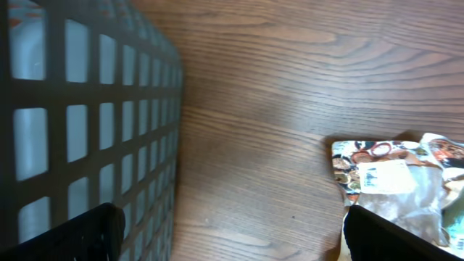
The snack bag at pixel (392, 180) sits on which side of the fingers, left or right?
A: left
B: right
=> B
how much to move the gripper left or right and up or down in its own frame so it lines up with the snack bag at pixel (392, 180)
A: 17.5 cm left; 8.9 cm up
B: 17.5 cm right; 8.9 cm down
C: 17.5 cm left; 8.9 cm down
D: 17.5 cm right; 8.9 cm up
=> B
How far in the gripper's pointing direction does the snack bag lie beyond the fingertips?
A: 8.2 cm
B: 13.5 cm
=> B
